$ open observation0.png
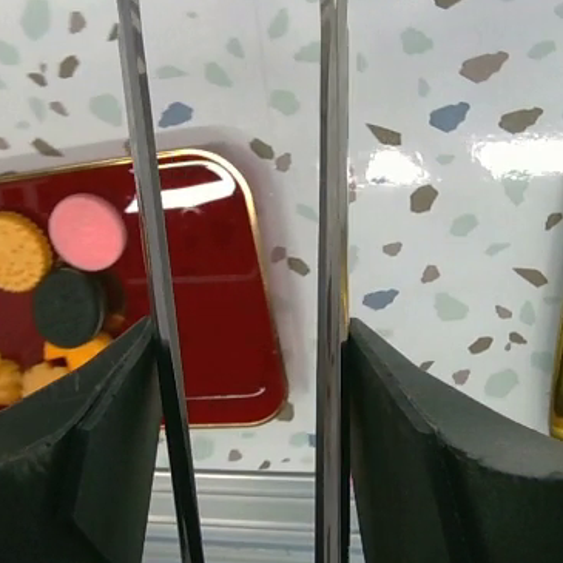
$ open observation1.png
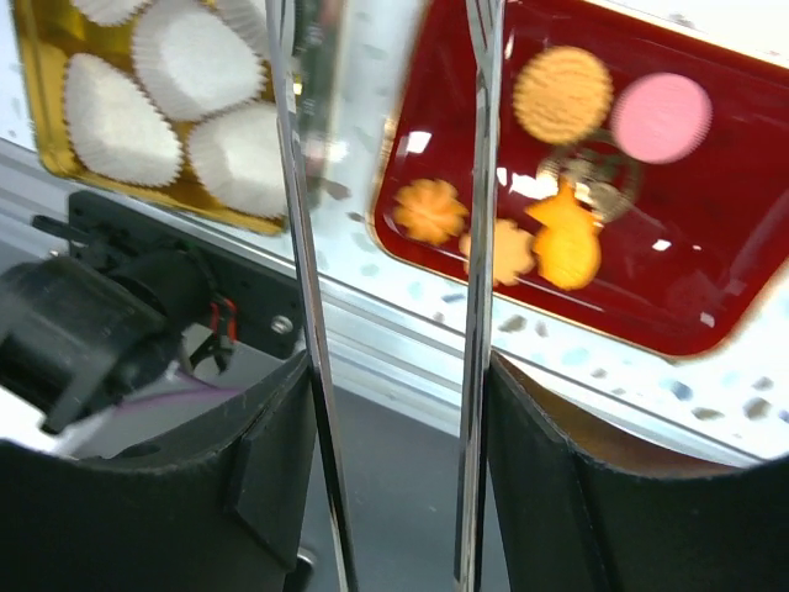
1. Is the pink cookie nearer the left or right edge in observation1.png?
Right
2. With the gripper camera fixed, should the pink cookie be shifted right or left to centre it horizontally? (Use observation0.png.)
Right
